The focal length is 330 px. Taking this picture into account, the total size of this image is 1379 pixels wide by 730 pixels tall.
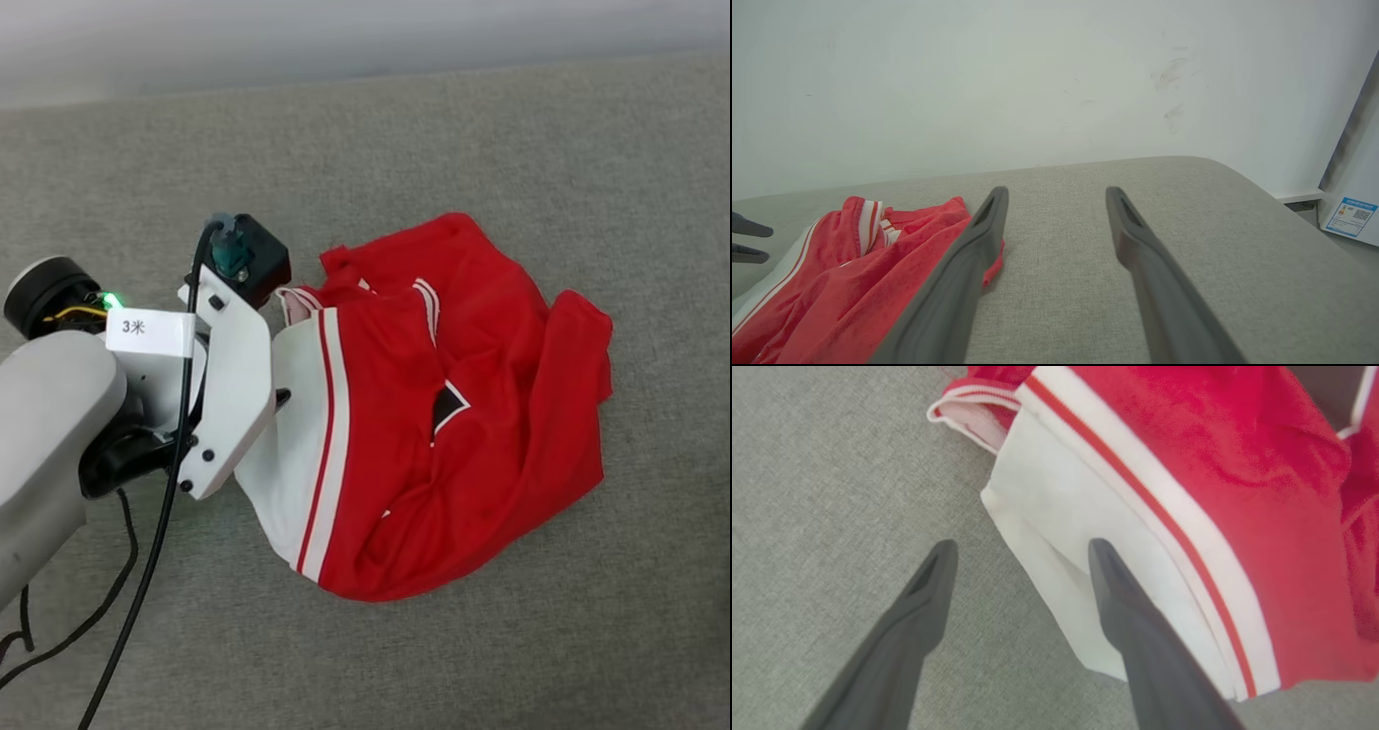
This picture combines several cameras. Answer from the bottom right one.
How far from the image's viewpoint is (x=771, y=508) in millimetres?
151

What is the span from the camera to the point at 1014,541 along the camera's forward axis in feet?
0.440

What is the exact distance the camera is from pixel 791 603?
15.1cm

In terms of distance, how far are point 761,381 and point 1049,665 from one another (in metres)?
0.209

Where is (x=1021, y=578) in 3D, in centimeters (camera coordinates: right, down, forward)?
(-1.6, 1.4, 15.3)

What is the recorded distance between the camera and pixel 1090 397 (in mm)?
99

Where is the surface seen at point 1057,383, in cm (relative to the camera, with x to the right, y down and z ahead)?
(0.0, -5.0, 9.8)

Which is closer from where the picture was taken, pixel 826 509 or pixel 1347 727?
pixel 826 509

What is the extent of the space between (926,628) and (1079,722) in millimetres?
107

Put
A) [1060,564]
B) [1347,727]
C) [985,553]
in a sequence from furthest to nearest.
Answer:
1. [1347,727]
2. [985,553]
3. [1060,564]

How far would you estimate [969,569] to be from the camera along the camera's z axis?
0.152 m

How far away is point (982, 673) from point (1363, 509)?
16.2 centimetres

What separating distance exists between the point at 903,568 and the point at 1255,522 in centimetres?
14.6

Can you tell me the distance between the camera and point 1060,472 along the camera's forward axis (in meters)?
0.112

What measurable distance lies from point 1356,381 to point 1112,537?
0.293ft

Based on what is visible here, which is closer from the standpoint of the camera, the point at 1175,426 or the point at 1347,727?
the point at 1175,426

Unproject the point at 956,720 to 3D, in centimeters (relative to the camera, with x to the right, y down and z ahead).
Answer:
(-4.6, 7.9, 15.3)

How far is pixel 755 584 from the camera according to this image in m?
0.151

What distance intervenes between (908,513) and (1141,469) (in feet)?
0.352

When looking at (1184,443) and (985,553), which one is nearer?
(1184,443)

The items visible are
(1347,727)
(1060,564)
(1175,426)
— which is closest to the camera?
(1175,426)

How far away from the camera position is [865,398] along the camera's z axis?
0.502ft

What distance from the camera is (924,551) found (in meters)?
0.152
